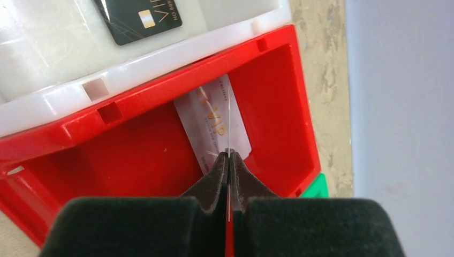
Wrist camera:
[request] Estimate how much forward motion is left before the fingertips draw level with the black credit card located at [137, 19]. Use cm. Round it. Format: JSON
[reply] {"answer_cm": 8}
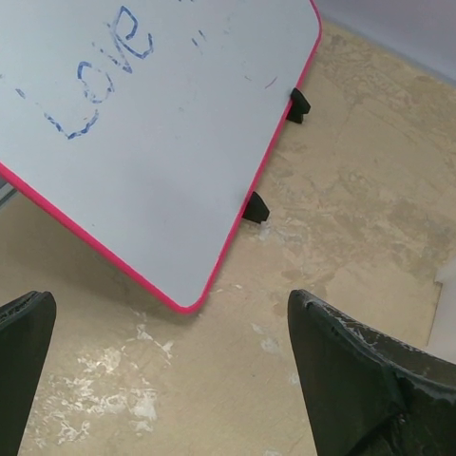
[request] Estimate how much forward motion is left before the fingertips draw level with the whiteboard located at [112, 99]. Use cm. Round it. Format: JSON
[reply] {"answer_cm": 19}
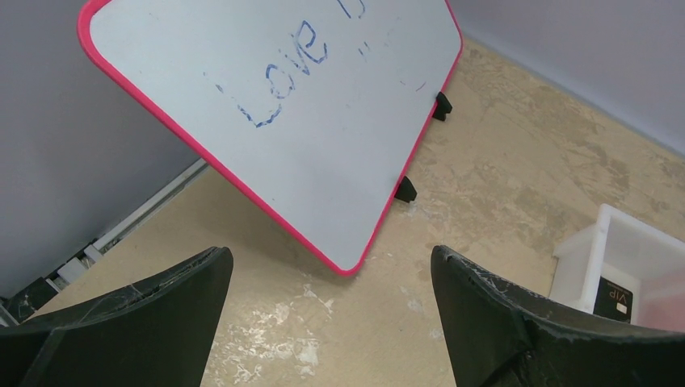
[request] Estimate how much forward motion is left before the fingertips draw level with the whiteboard located at [293, 85]. Use cm. Round it. Format: JSON
[reply] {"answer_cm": 19}
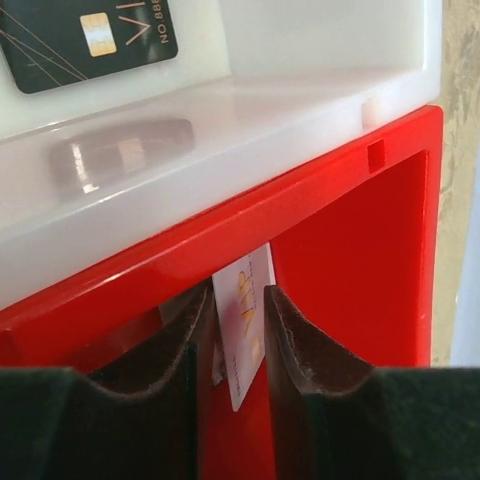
[request] Estimate how much forward motion is left before the fingertips draw level with the black credit card located at [71, 40]. Use cm. Round it. Format: JSON
[reply] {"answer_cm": 4}
